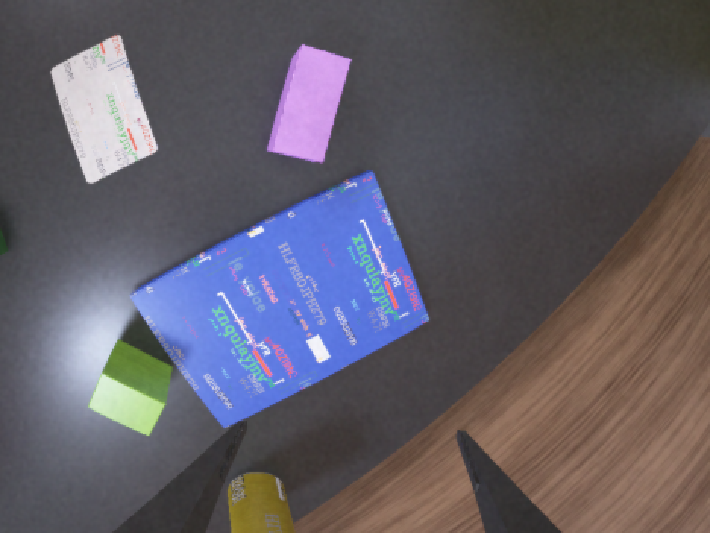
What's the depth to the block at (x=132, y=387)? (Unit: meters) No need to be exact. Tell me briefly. It's 0.22 metres away.
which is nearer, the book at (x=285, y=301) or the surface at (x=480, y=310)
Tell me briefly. The book at (x=285, y=301) is closer.
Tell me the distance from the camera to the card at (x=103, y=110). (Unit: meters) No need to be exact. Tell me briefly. That's 0.21 metres.
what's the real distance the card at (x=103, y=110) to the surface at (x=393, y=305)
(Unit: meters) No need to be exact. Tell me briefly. About 0.25 metres apart.
